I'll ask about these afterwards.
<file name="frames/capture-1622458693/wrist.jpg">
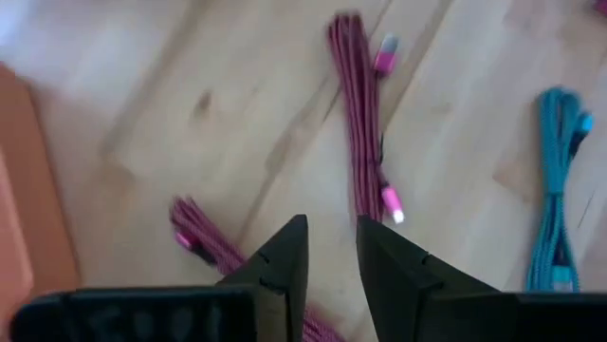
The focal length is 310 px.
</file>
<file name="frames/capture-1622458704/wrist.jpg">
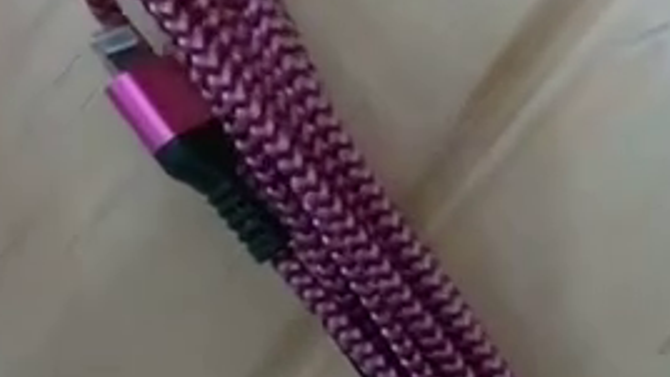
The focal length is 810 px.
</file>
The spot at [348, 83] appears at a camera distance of 12 cm.
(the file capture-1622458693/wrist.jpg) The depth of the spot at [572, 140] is 24 cm.
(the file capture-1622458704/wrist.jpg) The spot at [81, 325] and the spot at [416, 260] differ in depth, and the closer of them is the spot at [416, 260].
